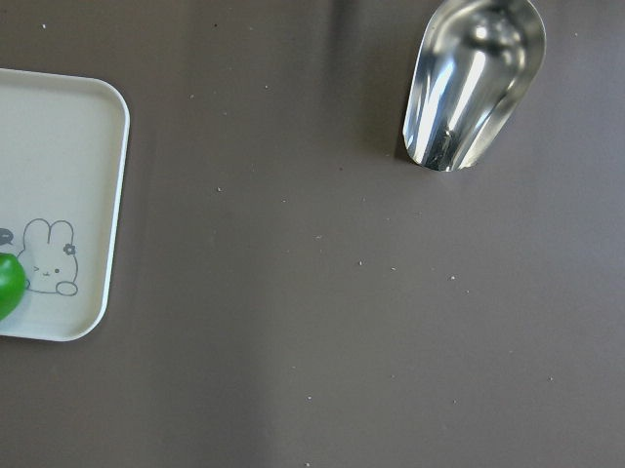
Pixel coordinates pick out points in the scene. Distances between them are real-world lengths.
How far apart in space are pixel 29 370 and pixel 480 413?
39.4 cm

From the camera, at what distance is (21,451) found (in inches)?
15.17

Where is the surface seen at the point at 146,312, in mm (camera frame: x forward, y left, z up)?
(392, 145, -69)

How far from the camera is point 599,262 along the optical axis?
40.3cm

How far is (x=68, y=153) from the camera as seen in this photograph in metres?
0.39

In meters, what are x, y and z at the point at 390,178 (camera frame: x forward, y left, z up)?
(0.400, -0.068, 0.048)

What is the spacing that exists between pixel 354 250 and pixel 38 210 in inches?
10.89

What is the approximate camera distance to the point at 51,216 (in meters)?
0.39

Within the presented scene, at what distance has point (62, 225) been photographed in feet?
1.28

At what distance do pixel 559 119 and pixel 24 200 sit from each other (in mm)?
477

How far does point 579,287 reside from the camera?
15.82 inches

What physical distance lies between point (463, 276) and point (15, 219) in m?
0.39

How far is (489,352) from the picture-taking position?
0.40 metres

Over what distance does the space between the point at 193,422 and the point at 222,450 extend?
0.114 feet

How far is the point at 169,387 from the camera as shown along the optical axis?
1.280ft

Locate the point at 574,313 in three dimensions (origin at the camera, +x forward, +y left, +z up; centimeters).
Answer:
(40.1, -23.2, -7.2)

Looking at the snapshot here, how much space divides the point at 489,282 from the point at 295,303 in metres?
0.17

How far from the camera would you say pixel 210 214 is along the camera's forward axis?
0.40 m
